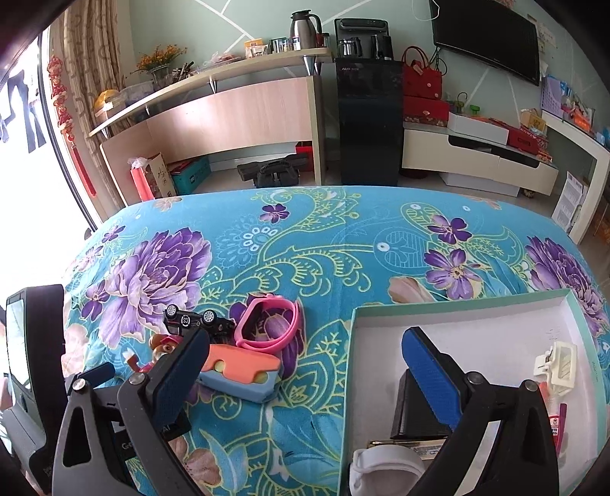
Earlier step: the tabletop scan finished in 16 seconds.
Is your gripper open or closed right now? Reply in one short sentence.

My gripper is open.

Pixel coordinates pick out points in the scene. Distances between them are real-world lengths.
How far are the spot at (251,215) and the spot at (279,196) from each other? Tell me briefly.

Just about 5.7 centimetres.

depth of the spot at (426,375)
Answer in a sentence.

I'd say 8.1 centimetres.

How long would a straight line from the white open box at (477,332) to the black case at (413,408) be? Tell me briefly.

Roughly 11.0 centimetres.

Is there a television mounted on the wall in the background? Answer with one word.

Yes

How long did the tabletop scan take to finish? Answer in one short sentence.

The tabletop scan took 16 seconds.

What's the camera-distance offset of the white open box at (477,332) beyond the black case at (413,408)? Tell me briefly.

Estimated 5.2 centimetres.

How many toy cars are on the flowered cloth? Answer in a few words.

One toy car.

